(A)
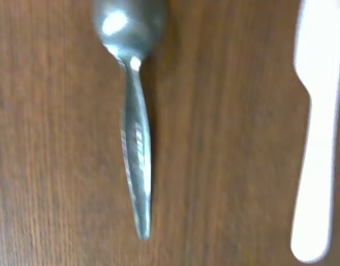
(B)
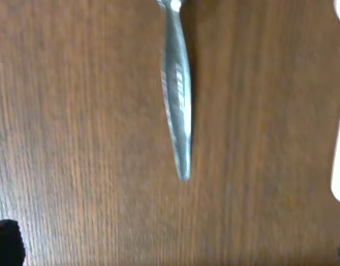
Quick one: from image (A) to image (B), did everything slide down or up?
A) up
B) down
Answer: A
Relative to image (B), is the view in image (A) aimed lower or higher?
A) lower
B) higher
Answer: B
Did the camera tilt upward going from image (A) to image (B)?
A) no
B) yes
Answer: A
